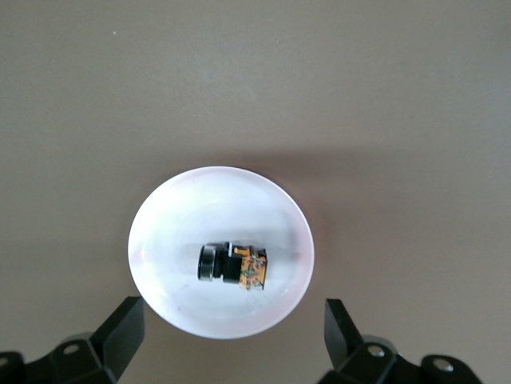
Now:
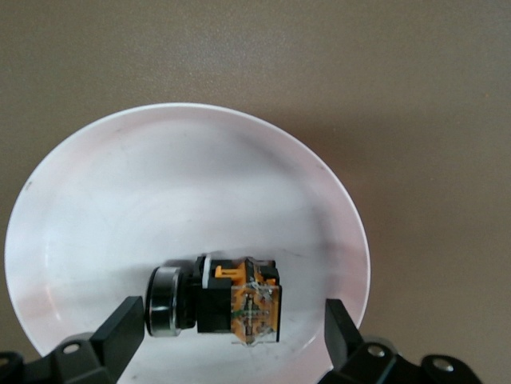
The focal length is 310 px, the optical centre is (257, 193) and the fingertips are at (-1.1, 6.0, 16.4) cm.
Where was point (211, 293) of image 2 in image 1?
[232, 260]
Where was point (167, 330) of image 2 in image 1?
[208, 277]
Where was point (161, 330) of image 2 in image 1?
[205, 277]
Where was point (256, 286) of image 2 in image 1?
[255, 258]
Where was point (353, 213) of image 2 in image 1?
[306, 228]
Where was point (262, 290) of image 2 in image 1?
[257, 260]
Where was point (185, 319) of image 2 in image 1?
[217, 272]
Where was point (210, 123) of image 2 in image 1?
[238, 175]
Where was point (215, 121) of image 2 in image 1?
[240, 175]
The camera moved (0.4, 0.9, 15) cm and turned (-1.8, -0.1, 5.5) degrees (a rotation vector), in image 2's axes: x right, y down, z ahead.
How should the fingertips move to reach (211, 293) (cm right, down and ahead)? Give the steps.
In image 1: (232, 260)
Lens distortion: small
Without the rotation = (232, 260) rotated by (1.8, 0.1, -5.5) degrees = (239, 252)
Disparity in y = 252 - 293 = -41 px
Pixels from centre = 252 - 193 = 59 px
Depth = (focal length * move down - pixels from centre * move ahead) / disparity = (310 * 0.9 - 59 * 15) / (-41) = (279 - 885) / (-41) = -606 / (-41) = 14.8 cm
Right of the camera = (x - centre x) * depth / focal length = (211 - 257) * 14.8 / 310 = -2.2 cm
Down from the camera = (y - centre y) * depth / focal length = (293 - 193) * 14.8 / 310 = 4.8 cm
From the fingertips = (right, down, depth) - fingertips = (-2.2, 4.8, 14.8) - (-1.1, 6.0, 16.4) = (-1.1, -1.2, -1.6) cm
Between the fingers? maybe
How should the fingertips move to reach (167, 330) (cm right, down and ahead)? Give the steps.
In image 1: (208, 277)
Lens distortion: small
Without the rotation = (208, 277) rotated by (1.8, 0.1, -5.5) degrees = (217, 271)
Disparity in y = 271 - 330 = -59 px
Pixels from centre = 271 - 193 = 78 px
Depth = (focal length * move down - pixels from centre * move ahead) / disparity = (310 * 0.9 - 78 * 15) / (-59) = (279 - 1170) / (-59) = -891 / (-59) = 15.1 cm
Right of the camera = (x - centre x) * depth / focal length = (167 - 257) * 15.1 / 310 = -4.4 cm
Down from the camera = (y - centre y) * depth / focal length = (330 - 193) * 15.1 / 310 = 6.7 cm
From the fingertips = (right, down, depth) - fingertips = (-4.4, 6.7, 15.1) - (-1.1, 6.0, 16.4) = (-3.3, 0.7, -1.3) cm
Between the fingers? maybe
